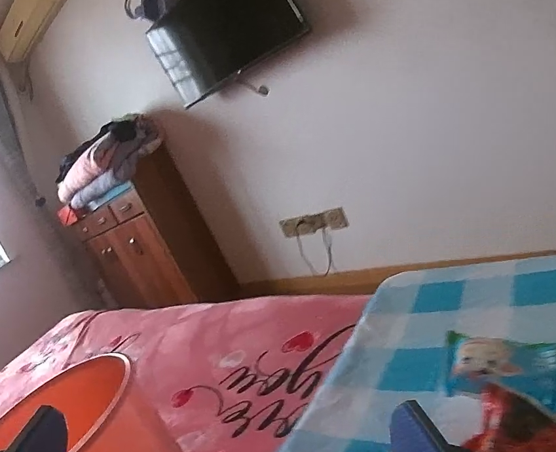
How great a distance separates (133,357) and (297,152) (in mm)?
1091

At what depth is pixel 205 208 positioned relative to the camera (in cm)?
211.5

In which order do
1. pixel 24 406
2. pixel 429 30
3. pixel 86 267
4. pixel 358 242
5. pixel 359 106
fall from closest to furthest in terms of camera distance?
pixel 24 406
pixel 429 30
pixel 359 106
pixel 358 242
pixel 86 267

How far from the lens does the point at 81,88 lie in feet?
7.15

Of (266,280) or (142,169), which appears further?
(266,280)

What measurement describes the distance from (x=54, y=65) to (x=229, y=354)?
7.927ft

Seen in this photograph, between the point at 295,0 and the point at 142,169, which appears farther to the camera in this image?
the point at 142,169

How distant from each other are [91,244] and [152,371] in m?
1.87

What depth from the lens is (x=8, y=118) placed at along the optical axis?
2.28m

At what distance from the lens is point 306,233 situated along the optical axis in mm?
1834

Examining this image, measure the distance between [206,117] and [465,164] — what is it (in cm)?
113.6

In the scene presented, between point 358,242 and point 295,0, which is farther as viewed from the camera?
point 358,242

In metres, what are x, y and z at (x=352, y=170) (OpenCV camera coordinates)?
(0.291, -0.221, 1.565)

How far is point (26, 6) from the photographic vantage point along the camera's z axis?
1.81 m

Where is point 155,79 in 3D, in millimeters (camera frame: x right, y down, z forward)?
(-582, -749, 1860)

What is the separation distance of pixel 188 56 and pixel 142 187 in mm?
686

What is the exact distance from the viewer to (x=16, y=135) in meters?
2.34

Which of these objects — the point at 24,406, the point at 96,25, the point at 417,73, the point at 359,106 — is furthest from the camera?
the point at 96,25

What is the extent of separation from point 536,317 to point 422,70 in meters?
1.14

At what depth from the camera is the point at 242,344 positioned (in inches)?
27.92

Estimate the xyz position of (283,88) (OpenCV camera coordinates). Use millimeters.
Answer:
(32, -547, 1543)

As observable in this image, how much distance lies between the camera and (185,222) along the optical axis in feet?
6.76

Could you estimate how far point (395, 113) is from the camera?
1.36m
